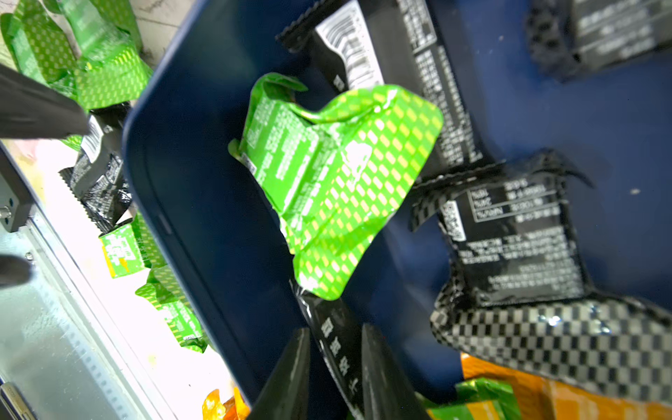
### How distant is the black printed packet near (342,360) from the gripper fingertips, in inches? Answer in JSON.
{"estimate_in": 0.3}

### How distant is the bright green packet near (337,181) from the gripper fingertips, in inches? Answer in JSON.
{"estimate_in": 2.4}

